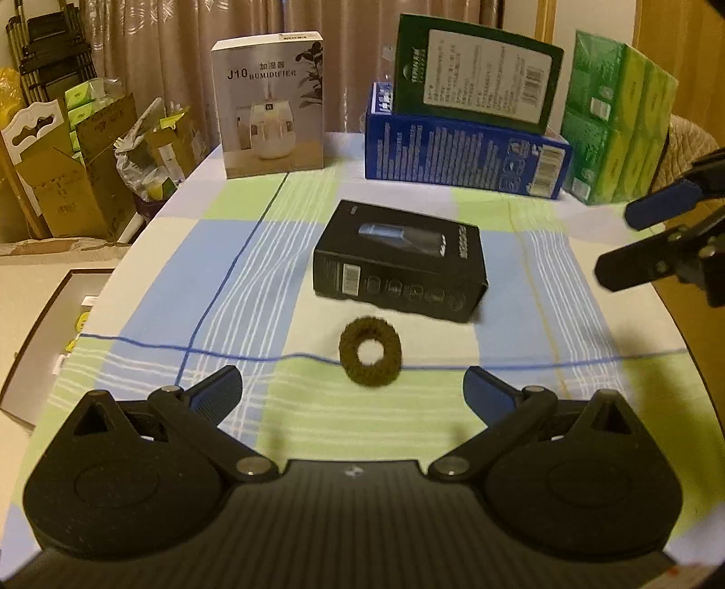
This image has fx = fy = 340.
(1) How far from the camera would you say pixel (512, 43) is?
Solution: ~27.7 cm
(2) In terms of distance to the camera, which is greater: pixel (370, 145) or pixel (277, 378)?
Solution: Pixel (370, 145)
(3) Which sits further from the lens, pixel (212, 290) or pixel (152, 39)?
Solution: Pixel (152, 39)
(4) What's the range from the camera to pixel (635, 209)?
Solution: ~15.0 cm
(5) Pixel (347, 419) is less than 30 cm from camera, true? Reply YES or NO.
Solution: YES
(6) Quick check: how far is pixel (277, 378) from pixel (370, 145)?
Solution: ~29.7 cm
